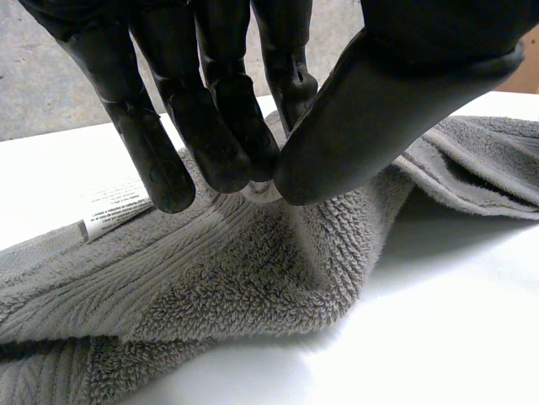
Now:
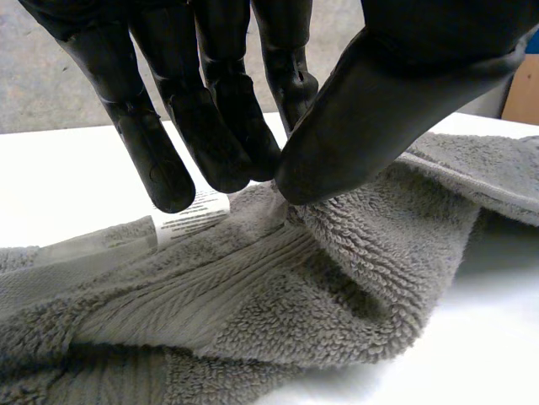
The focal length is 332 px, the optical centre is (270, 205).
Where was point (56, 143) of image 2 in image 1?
[0, 156]
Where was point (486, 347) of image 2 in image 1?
[397, 295]
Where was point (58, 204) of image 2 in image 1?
[1, 216]
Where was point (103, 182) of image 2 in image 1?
[49, 189]
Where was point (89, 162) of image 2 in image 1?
[36, 171]
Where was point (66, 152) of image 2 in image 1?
[11, 163]
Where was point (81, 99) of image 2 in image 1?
[23, 107]
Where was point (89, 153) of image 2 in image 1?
[36, 162]
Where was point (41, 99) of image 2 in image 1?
out of view
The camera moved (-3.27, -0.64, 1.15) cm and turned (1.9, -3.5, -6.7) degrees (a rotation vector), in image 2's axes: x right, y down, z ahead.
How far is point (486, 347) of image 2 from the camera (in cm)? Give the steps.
Match in image 1: (397, 295)
Lens distortion: small
Without the rotation = (397, 295) rotated by (-1.9, 3.5, 6.7) degrees = (410, 325)
Parallax in x = 410 - 486 = -76 px
Pixels from centre = 410 - 270 = 140 px
Depth = (focal length · move right - pixels from centre · move ahead) / parallax = (332 · (-3.27) - 140 · 1.15) / (-76) = (-1085.64 - 161) / (-76) = -1246.64 / (-76) = 16.4 cm
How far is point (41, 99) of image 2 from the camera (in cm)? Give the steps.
Match in image 1: out of view, so can't triangulate
Estimated depth ≈ 55.7 cm
